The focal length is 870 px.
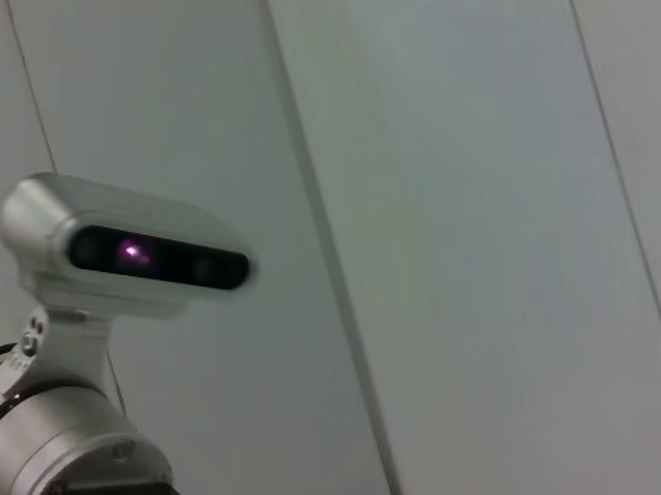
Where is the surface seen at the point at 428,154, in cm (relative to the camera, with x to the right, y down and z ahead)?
(9.9, -9.5, 88.4)

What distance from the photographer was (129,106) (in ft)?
4.41

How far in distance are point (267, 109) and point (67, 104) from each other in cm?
30.2

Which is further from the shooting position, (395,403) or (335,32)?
(395,403)

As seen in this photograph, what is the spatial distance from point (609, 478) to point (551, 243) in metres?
0.20

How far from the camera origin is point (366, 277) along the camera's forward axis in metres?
1.24

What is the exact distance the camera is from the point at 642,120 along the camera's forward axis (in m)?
0.56

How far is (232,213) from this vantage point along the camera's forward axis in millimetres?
1363

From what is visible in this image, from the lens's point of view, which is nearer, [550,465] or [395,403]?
[550,465]

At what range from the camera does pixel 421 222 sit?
3.139 ft

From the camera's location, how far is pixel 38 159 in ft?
4.38

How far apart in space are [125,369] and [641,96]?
989mm

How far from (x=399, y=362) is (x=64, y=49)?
68.9 cm

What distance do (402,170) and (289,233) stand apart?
0.44 m

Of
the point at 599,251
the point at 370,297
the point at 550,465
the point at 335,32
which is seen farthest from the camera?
the point at 370,297

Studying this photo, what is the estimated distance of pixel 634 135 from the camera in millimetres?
575

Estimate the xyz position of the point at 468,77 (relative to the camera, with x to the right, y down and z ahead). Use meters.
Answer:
(0.120, -0.148, 0.757)

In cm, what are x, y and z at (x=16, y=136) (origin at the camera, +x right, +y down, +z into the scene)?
(-47.3, -16.8, 132.9)

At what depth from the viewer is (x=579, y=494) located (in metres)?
0.79

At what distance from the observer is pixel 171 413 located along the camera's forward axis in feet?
4.47

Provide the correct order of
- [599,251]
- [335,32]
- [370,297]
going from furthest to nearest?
[370,297], [335,32], [599,251]

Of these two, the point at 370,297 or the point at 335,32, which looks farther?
the point at 370,297

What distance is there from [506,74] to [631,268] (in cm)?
18.6
